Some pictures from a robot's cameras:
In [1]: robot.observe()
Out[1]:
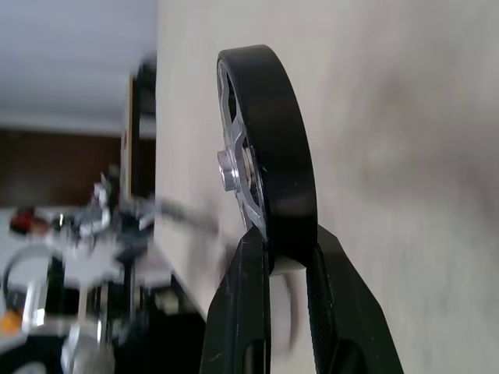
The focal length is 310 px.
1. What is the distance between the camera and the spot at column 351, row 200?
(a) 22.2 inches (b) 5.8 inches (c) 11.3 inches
b
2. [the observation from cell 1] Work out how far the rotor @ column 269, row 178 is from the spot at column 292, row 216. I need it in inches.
0.4 inches.
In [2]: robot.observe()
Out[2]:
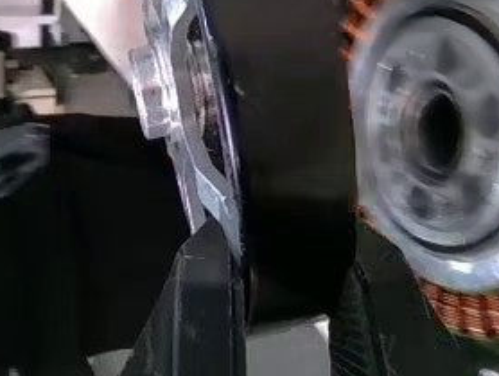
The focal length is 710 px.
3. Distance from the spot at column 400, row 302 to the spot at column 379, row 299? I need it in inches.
0.1 inches.
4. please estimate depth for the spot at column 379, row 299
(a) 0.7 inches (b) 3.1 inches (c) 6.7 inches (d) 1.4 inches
b
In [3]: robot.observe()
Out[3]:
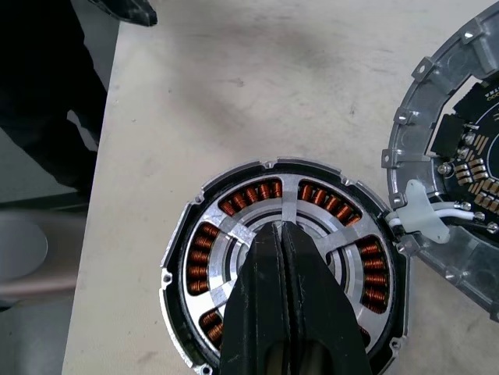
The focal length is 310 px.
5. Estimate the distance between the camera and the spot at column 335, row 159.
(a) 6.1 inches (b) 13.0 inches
a
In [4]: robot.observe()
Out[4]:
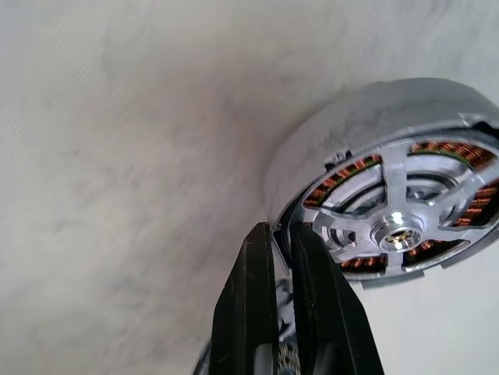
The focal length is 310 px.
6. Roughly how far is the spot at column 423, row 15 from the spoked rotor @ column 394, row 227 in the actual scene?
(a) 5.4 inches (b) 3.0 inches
b
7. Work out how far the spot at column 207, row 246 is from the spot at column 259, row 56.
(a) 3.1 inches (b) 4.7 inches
a
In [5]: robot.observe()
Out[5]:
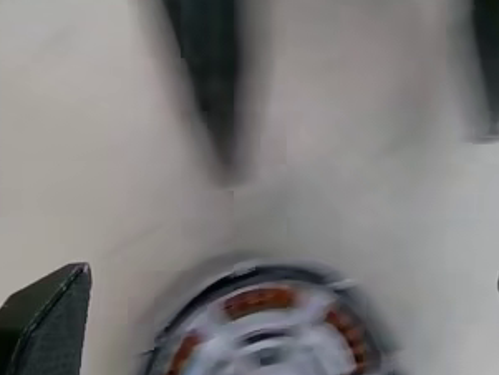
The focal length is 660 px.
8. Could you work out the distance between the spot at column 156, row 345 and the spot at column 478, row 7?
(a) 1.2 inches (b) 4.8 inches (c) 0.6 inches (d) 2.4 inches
b
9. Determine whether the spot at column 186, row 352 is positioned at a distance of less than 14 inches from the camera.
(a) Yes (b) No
a
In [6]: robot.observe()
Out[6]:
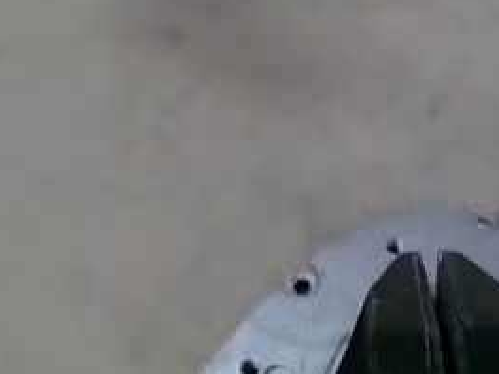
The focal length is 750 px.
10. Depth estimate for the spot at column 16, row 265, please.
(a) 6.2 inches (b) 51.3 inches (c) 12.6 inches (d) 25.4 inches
a
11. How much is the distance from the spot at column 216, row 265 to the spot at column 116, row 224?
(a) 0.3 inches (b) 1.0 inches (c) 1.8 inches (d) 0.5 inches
b
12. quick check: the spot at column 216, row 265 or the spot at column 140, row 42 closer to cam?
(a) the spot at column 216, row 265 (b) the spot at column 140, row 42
a
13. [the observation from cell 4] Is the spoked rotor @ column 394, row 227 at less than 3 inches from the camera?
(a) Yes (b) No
b
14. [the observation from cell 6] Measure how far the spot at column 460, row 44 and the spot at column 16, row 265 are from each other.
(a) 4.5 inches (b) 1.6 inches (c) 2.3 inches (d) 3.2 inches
a
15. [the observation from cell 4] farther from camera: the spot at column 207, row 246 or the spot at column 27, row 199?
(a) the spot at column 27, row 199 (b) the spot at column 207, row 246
b
